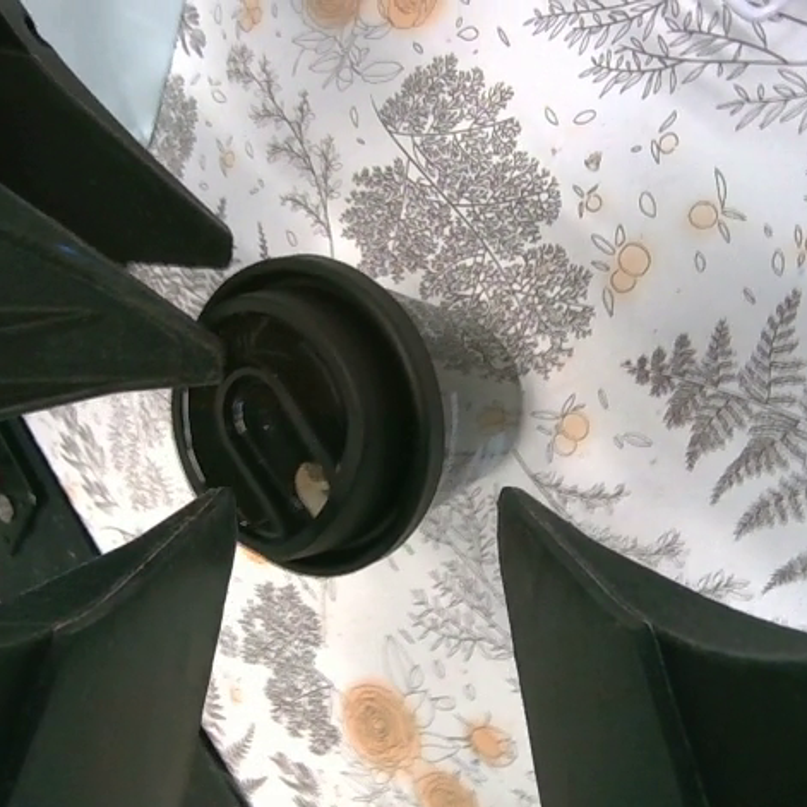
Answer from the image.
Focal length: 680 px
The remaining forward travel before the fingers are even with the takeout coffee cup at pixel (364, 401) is 2.4 centimeters.
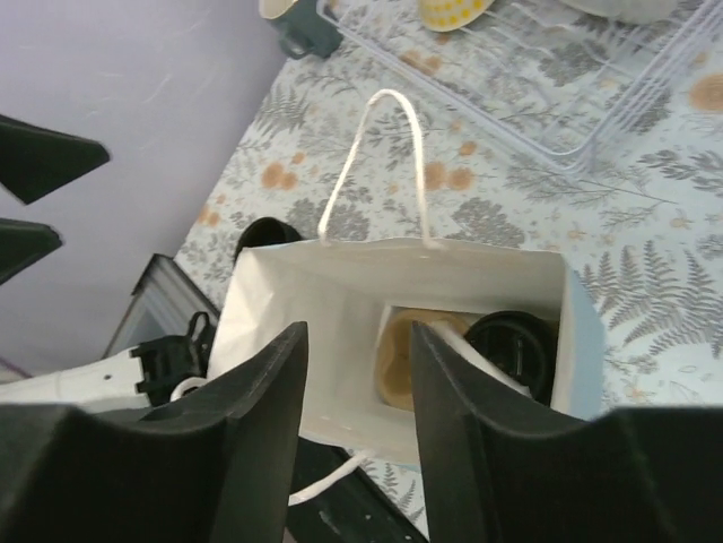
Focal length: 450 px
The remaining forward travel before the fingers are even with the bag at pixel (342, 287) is 17.0 centimeters.
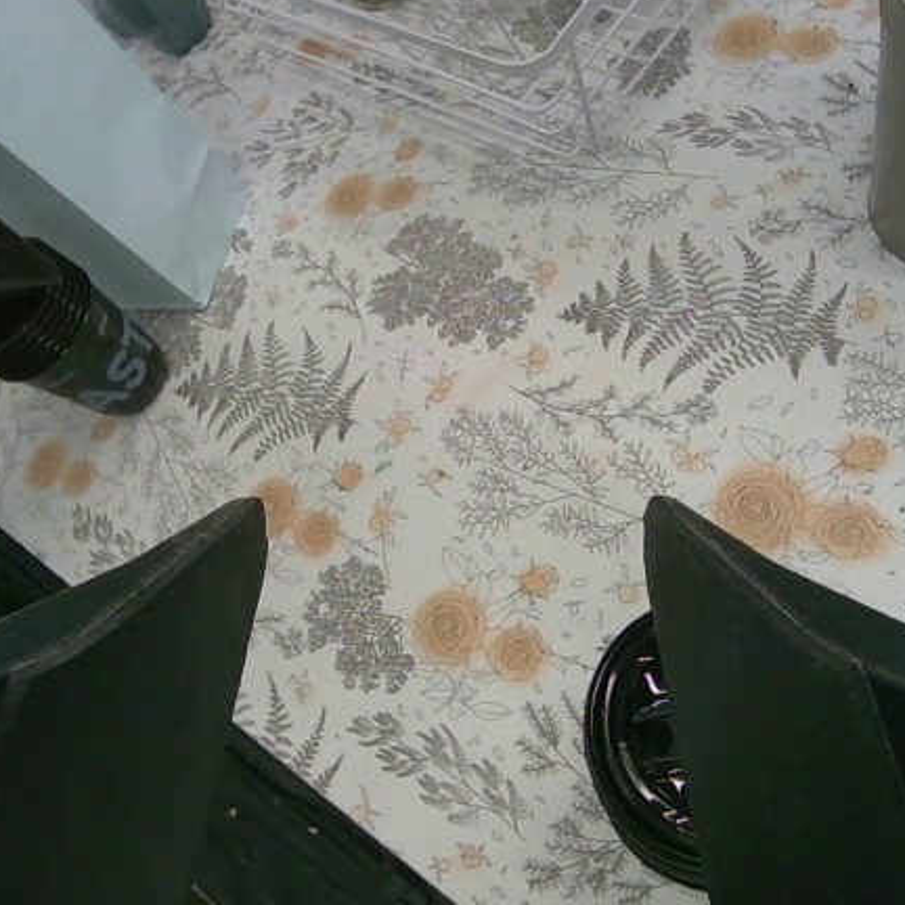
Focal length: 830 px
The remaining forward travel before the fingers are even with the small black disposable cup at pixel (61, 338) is 27.4 centimeters.
